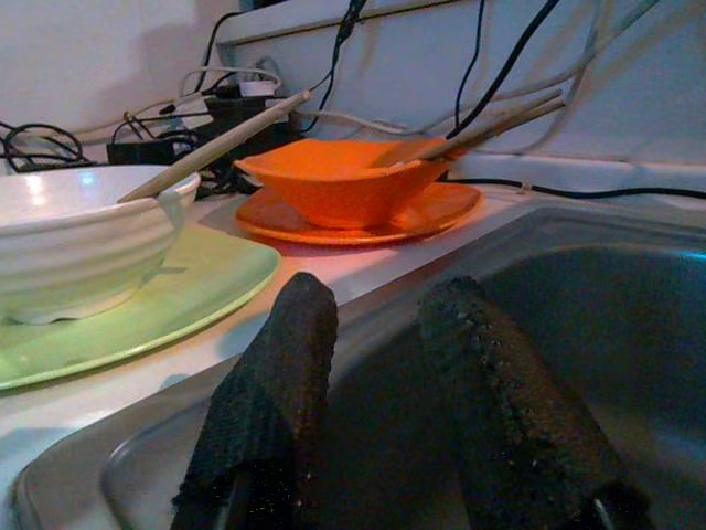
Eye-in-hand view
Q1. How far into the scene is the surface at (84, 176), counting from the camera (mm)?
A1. About 298 mm from the camera.

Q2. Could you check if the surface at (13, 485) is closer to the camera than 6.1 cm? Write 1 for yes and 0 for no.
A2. 0

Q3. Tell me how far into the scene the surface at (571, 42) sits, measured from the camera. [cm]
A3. I'd say 38.4 cm.

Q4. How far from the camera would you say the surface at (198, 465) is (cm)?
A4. It's about 6.1 cm away.

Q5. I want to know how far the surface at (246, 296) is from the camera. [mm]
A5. The surface at (246, 296) sits about 235 mm away.

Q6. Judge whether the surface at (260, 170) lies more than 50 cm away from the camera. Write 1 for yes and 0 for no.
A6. 0

